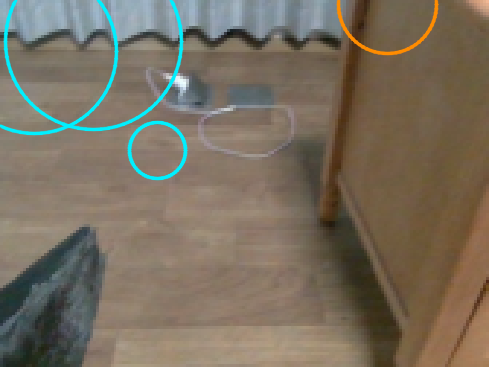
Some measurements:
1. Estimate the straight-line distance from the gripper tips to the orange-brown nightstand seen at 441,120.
0.395 m.
